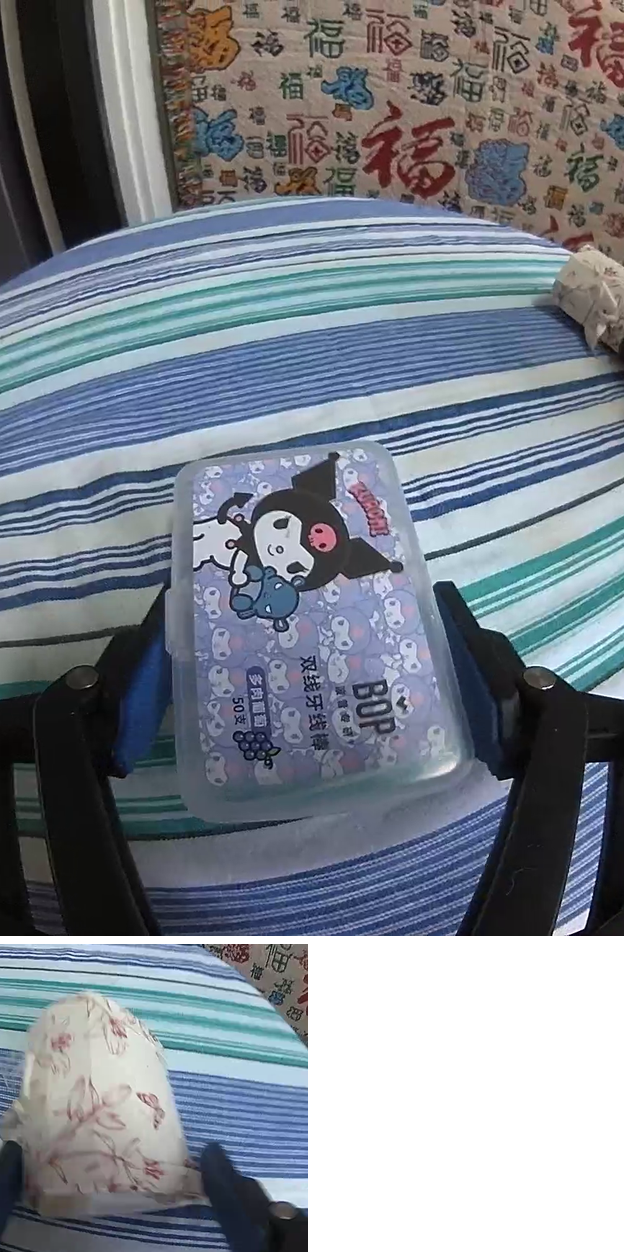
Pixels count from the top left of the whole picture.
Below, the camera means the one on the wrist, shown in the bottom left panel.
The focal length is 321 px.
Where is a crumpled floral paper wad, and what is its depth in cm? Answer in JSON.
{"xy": [102, 1111], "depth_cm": 10.3}
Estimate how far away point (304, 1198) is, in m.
0.11
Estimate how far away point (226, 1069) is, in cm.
16.1
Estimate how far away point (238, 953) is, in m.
0.41
